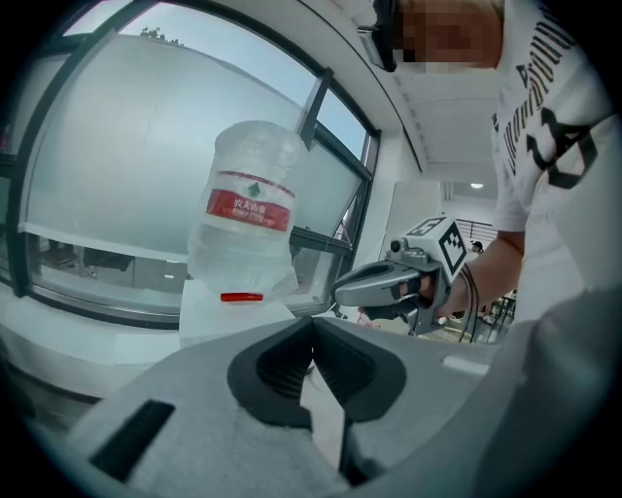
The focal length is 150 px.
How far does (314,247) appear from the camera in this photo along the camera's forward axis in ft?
3.76

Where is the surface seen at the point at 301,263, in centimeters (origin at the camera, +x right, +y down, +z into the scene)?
(-9.5, 16.2, 142.3)

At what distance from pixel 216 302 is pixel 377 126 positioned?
2.18 metres

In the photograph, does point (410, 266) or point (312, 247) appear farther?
point (312, 247)

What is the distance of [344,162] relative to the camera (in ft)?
4.09

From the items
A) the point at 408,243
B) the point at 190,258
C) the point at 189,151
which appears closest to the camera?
the point at 408,243

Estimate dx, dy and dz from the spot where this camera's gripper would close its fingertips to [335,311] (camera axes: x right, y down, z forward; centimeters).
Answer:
(25.6, 65.6, 139.5)

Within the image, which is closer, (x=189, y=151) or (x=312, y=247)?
(x=189, y=151)

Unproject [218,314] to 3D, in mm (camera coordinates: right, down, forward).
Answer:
(-221, 161, 295)

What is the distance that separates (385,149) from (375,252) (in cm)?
119.2

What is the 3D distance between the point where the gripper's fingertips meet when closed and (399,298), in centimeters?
10.8

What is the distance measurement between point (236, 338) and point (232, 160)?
1.109 feet

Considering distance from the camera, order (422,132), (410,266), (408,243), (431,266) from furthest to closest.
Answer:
(422,132), (408,243), (410,266), (431,266)

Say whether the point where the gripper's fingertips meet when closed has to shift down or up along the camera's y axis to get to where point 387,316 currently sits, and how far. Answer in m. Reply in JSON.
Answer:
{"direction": "down", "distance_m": 0.043}

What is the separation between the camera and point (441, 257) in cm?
13.6

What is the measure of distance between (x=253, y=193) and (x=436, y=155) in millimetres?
2901

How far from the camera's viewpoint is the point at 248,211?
0.29 m

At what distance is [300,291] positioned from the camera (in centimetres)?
150.4

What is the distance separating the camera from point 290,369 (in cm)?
7.3

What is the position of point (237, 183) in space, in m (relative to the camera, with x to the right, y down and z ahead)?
(-0.154, -0.132, 0.274)

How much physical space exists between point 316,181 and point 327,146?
309 mm

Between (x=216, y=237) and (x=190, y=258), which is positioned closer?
(x=216, y=237)

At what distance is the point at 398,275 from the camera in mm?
160

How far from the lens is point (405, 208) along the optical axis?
118.3cm

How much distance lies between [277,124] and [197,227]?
3.009ft

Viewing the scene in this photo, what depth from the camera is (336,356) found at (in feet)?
0.23

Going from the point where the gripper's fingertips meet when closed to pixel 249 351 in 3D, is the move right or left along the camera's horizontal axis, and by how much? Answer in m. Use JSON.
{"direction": "left", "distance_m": 0.036}
